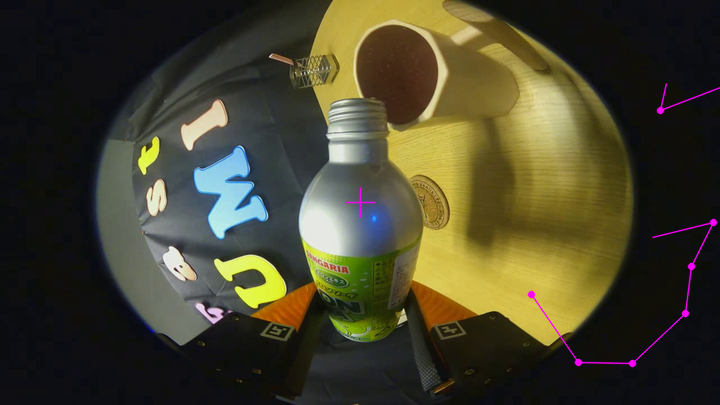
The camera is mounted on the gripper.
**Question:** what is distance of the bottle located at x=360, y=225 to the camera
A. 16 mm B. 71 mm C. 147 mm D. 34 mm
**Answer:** B.

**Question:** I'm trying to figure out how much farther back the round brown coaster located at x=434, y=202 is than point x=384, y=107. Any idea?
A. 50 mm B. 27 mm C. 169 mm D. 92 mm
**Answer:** C.

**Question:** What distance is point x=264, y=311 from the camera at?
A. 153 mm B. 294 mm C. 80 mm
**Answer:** C.

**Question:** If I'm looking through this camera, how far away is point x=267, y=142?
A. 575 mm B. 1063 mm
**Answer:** A.

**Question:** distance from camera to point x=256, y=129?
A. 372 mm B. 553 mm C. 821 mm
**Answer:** B.

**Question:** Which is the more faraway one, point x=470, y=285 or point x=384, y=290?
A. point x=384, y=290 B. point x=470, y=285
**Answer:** B.

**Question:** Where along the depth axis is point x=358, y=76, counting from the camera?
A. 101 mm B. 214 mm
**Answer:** A.

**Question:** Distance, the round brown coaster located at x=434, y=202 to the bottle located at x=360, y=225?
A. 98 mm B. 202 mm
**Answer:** B.

